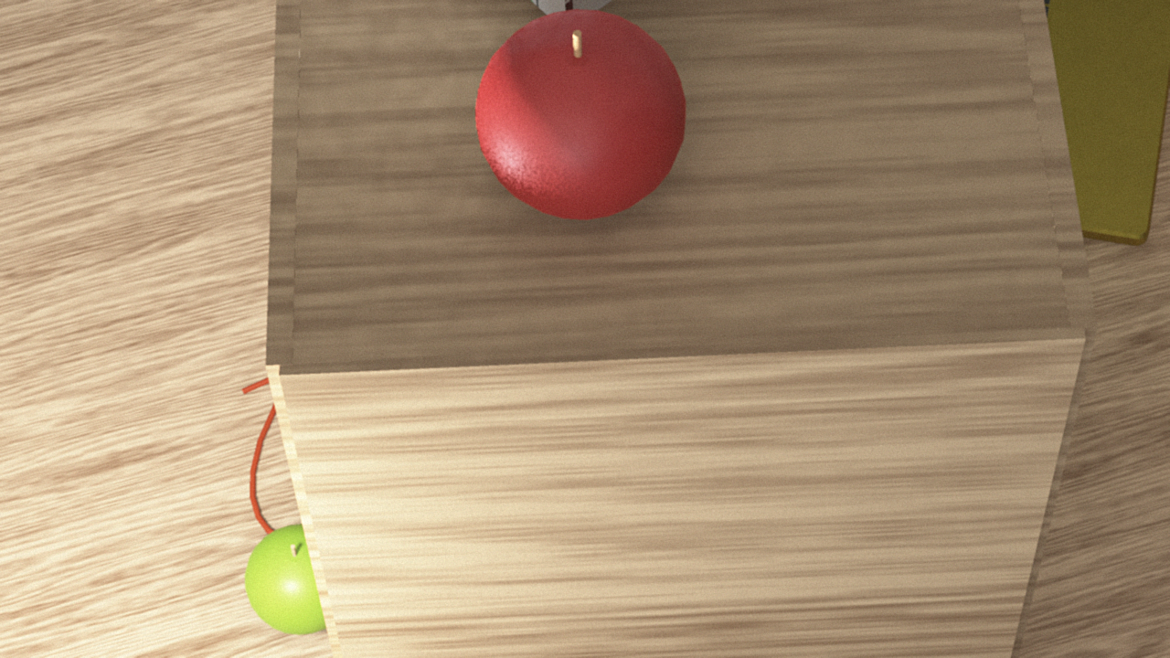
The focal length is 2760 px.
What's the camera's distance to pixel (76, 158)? Looks like 181 cm.
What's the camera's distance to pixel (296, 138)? Its depth is about 91 cm.
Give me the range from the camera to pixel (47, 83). 184 cm.
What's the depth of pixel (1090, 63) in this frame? Somewhere near 181 cm.
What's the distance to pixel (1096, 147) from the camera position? Its depth is about 178 cm.
